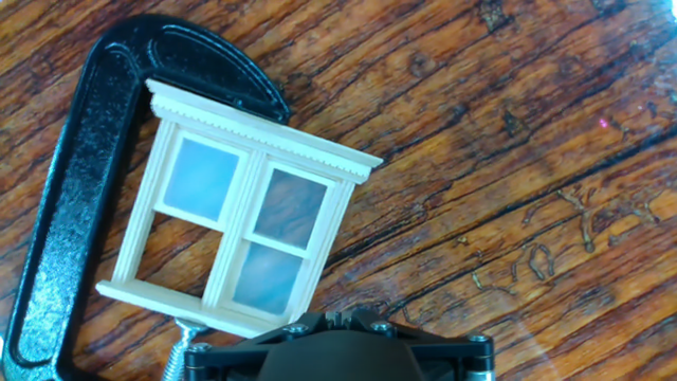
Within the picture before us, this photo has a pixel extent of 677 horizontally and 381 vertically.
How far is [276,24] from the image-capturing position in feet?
1.08

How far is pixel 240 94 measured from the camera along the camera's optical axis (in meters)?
0.32

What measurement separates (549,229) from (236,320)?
9.26 inches

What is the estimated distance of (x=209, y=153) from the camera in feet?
1.08

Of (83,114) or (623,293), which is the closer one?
(83,114)

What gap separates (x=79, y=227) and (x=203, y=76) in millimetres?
135

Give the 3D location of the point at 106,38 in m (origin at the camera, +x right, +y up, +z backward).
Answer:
(-0.156, 0.104, -0.316)

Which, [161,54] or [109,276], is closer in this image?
[161,54]

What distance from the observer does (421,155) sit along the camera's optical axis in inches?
13.47

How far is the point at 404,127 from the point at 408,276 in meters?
0.11

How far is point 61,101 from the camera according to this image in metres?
0.34

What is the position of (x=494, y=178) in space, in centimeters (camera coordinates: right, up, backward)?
(11.0, 1.4, -34.6)

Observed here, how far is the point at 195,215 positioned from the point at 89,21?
0.495ft

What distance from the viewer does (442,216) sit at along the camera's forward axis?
1.140 feet

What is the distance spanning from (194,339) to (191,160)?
0.437ft

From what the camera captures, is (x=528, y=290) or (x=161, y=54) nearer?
(x=161, y=54)

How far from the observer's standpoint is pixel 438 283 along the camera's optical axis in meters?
0.35

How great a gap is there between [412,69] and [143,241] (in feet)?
0.74

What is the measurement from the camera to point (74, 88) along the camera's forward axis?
0.33 metres

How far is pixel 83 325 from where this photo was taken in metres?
0.35

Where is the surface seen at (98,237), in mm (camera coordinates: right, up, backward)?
(-170, -28, -334)
